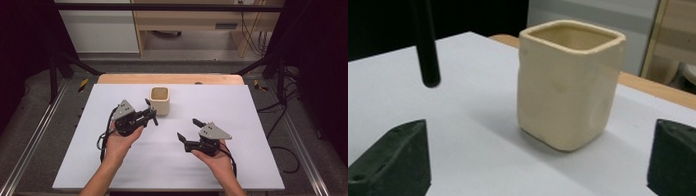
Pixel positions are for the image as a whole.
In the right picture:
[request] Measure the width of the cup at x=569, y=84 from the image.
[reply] around 95 mm
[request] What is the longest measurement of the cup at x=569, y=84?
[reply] around 133 mm
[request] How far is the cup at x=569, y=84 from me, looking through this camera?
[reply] around 245 mm
